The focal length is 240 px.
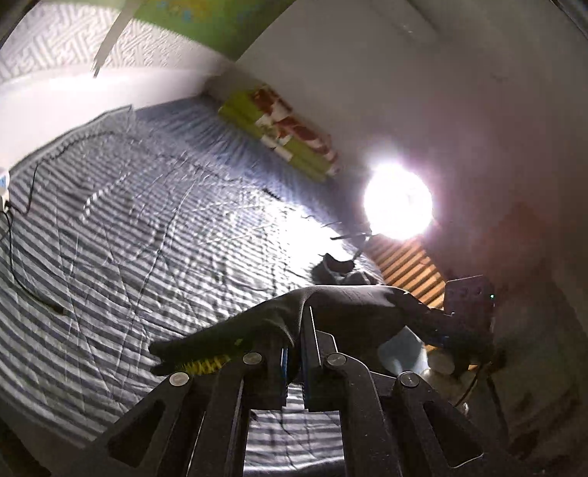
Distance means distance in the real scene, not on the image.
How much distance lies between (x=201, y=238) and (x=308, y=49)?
65.94 inches

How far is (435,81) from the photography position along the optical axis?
1.305 meters

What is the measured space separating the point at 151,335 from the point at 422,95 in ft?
6.863

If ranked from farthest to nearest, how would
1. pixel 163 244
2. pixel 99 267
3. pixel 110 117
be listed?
pixel 110 117 → pixel 163 244 → pixel 99 267

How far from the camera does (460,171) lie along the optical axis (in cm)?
149.6

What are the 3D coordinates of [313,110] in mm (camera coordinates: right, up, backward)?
(150, 981, -1626)

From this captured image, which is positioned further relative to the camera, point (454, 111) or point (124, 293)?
point (454, 111)

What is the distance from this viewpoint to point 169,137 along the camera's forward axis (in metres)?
0.719

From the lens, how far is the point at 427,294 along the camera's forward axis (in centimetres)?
95.2

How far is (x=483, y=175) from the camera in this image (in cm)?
135.0

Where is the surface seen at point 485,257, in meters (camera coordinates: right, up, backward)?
(1.295, -0.114, -1.215)

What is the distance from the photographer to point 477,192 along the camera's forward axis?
1384 mm

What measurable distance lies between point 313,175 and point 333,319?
150.6cm

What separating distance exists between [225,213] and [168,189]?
17.1cm

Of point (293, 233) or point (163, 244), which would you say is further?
point (293, 233)

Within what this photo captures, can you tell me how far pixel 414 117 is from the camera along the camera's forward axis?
1538 mm

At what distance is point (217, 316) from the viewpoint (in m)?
0.395

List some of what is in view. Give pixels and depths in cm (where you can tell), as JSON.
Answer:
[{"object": "green patterned pillow", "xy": [281, 133], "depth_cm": 139.6}, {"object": "bright lamp", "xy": [399, 202], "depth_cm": 89.9}, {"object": "black cable", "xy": [12, 265]}, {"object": "black pants", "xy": [347, 306]}, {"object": "striped bed", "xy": [119, 237], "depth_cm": 35.2}]
